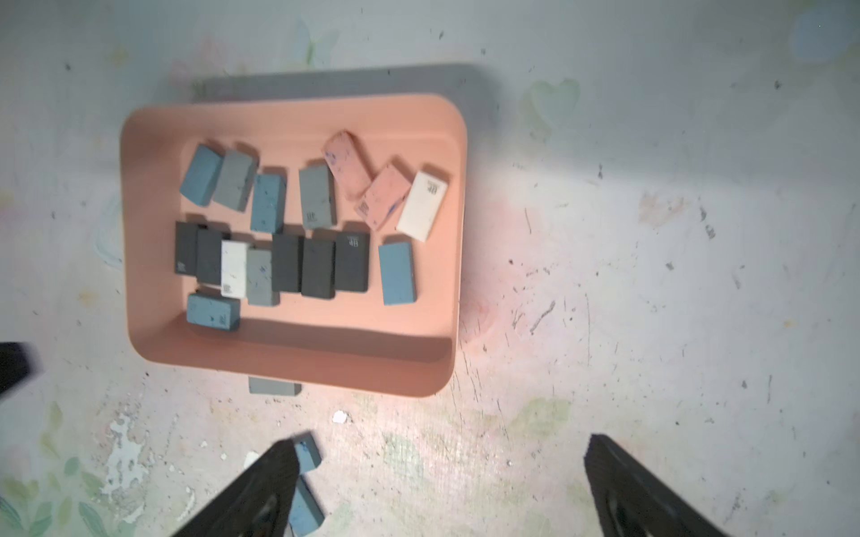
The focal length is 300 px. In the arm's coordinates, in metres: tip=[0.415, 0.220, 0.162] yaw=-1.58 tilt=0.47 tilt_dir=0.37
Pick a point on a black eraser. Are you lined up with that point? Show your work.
Black eraser: at (354, 243)
Spot straight below the gripper: (468, 339)
Offset right in the picture ≈ -0.089 m
Offset up in the picture ≈ 0.070 m
Picture right, in the arm's axes = (cos(yaw), sin(yaw)) = (cos(-1.58), sin(-1.58)) = (-0.009, -1.000)
Picture up, in the arm's axes = (-sin(yaw), cos(yaw)) = (1.000, -0.009)
Move = offset right × picture right + offset up × picture up = -0.089 × (-0.009, -1.000) + 0.070 × (1.000, -0.009) = (0.071, 0.088) m
Goal = tip + move = (0.415, 0.220) + (0.071, 0.088) = (0.486, 0.308) m
Distance to move = √(0.071² + 0.088²) = 0.113 m
Lined up (within 0.02 m)? 0.113 ≥ 0.02, so no
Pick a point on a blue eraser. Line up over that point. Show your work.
Blue eraser: at (201, 176)
Spot straight below the gripper: (468, 339)
Offset right in the picture ≈ -0.228 m
Offset up in the picture ≈ 0.126 m
Picture right, in the arm's axes = (cos(yaw), sin(yaw)) = (cos(-1.58), sin(-1.58)) = (-0.009, -1.000)
Picture up, in the arm's axes = (-sin(yaw), cos(yaw)) = (1.000, -0.009)
Move = offset right × picture right + offset up × picture up = -0.228 × (-0.009, -1.000) + 0.126 × (1.000, -0.009) = (0.128, 0.227) m
Goal = tip + move = (0.415, 0.220) + (0.128, 0.227) = (0.543, 0.447) m
Distance to move = √(0.128² + 0.227²) = 0.261 m
Lined up before the move (within 0.02 m)? 0.261 ≥ 0.02, so no
